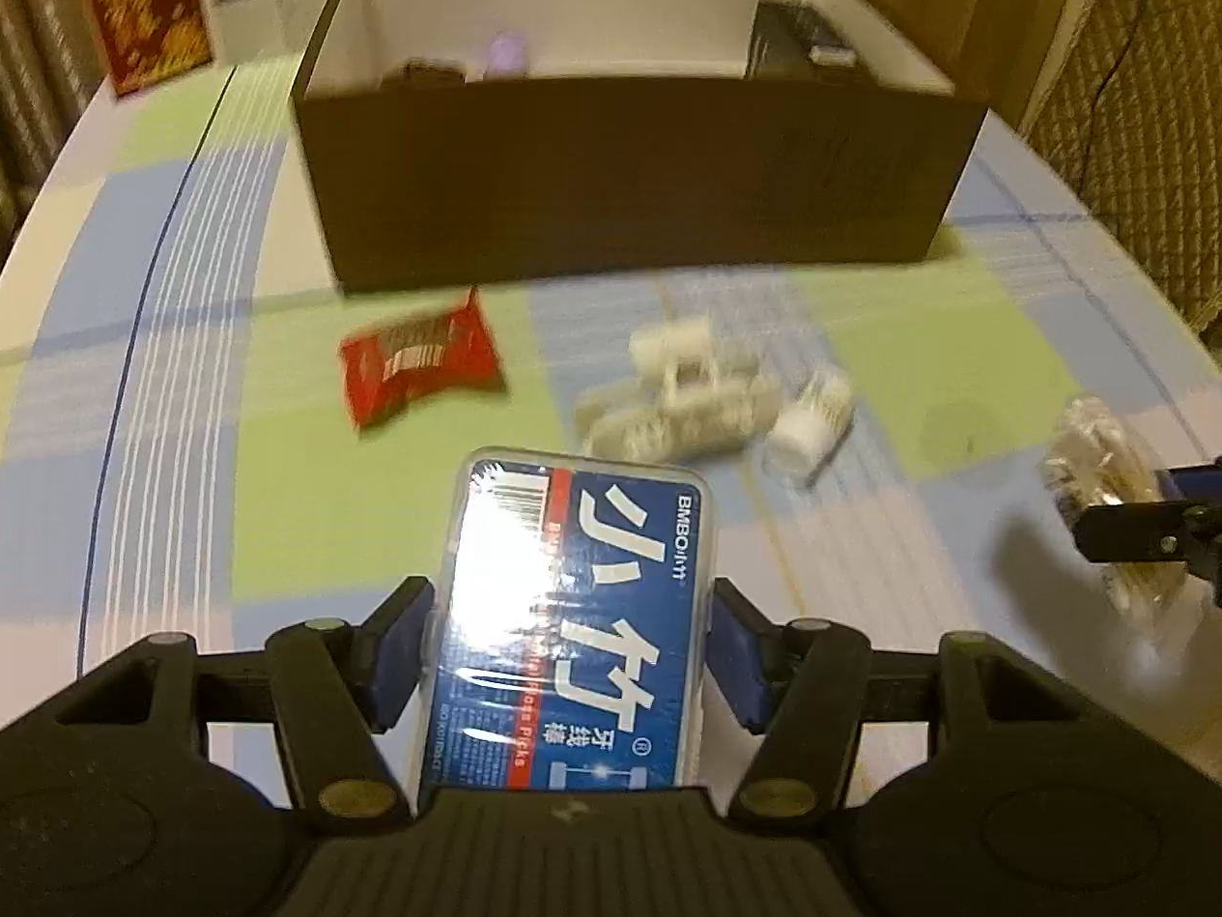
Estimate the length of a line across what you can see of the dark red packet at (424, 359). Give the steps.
True size ≈ 6.9 cm
Edge pixels: (345, 386), (490, 337)
Size in the image = sqrt((490 - 345)^2 + (386 - 337)^2) = 153 px
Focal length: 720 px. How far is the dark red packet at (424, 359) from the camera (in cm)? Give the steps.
Distance from the camera = focal length * true size / size in the image = 720 * 6.9 / 153 = 32.5 cm
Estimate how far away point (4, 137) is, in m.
1.141
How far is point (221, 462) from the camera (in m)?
0.296
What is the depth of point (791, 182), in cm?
33.2
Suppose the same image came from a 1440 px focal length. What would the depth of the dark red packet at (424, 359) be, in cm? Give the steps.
Distance from the camera = focal length * true size / size in the image = 1440 * 6.9 / 153 = 64.9 cm
